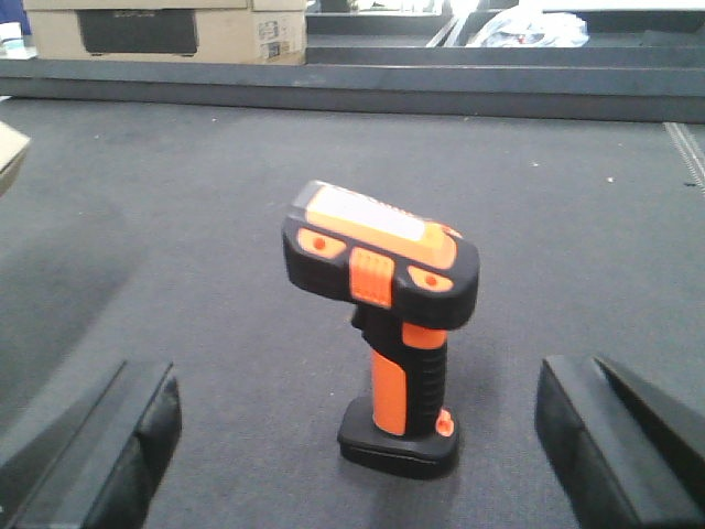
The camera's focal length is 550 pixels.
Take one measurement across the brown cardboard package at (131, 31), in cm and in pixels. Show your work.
Real size ~ 52.2 cm
Edge pixels: (33, 31), (305, 31)
Apparent size = 305 - 33 = 272 px
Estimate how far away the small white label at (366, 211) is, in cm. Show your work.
Real size ~ 5.9 cm
Edge pixels: (315, 196), (424, 228)
Apparent size = sqrt((424 - 315)**2 + (228 - 196)**2) = 114 px
Distance = focal length * real size / apparent size = 550 * 5.9 / 114 = 28.5 cm
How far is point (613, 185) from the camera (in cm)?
66.5
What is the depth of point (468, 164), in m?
0.740
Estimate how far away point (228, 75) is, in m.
0.971
